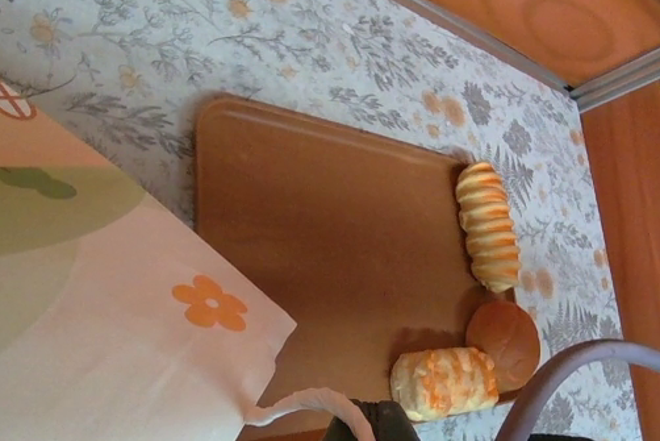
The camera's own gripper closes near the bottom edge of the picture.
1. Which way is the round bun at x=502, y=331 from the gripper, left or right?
right
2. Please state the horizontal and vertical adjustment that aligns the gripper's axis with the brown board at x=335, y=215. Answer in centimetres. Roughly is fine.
left 3 centimetres, then down 11 centimetres
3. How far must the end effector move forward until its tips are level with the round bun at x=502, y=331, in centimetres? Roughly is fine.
35 centimetres
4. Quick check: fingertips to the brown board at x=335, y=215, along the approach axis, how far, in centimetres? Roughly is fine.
35 centimetres
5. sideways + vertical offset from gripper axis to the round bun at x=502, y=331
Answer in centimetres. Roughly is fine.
right 14 centimetres, then down 23 centimetres
